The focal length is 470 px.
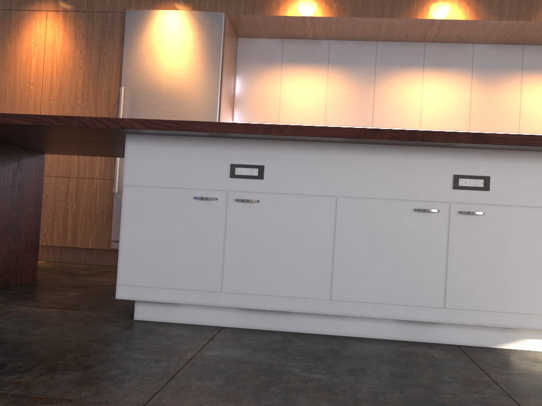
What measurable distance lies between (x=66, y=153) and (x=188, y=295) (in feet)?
5.56

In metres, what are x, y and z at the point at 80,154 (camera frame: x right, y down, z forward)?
(-1.47, -0.41, 3.28)

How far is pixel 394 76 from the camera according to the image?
4.81 meters

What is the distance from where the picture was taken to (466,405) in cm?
143

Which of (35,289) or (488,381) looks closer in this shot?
(488,381)

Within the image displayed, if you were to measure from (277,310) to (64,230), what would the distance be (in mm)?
3130

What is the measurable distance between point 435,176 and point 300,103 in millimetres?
2959

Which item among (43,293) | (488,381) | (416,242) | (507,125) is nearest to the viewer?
(488,381)

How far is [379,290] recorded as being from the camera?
216 cm

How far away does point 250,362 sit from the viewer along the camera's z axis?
1736mm

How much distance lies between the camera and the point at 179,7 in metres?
4.45

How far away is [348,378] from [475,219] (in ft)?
3.23

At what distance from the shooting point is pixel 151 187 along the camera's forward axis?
7.41 feet

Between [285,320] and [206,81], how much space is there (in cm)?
284

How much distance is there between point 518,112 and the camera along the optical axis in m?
4.70

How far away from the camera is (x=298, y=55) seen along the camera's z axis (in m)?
4.90

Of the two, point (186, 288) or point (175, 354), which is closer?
point (175, 354)

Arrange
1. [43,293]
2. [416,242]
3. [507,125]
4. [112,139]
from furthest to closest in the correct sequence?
1. [507,125]
2. [43,293]
3. [112,139]
4. [416,242]

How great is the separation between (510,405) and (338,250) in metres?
0.96

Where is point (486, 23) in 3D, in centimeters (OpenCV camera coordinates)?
(179, -174, 428)

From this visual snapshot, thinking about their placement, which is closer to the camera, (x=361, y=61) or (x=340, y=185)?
(x=340, y=185)

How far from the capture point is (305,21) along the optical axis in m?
4.47

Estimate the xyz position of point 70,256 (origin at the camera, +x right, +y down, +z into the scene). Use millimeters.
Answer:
(-2140, 416, 4543)
